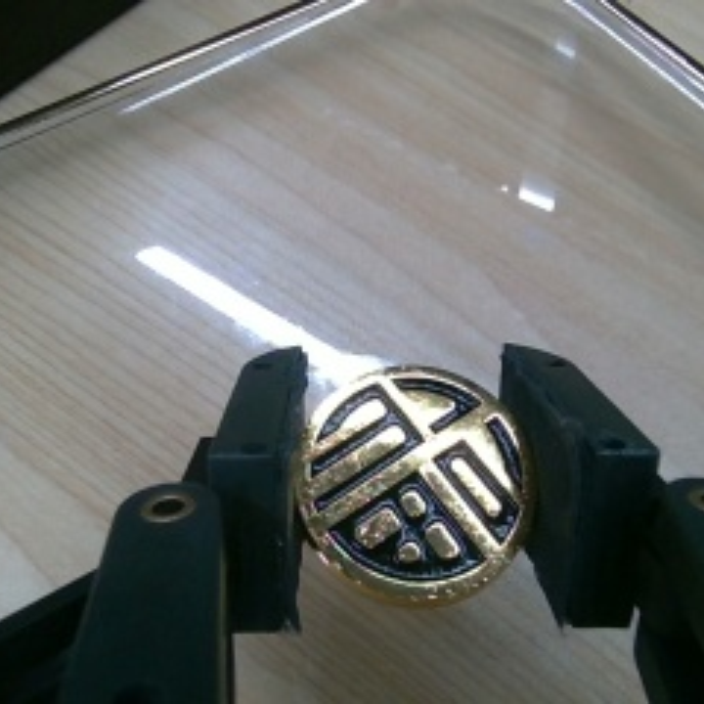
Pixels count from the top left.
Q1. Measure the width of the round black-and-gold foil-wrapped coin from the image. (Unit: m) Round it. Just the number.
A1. 0.03

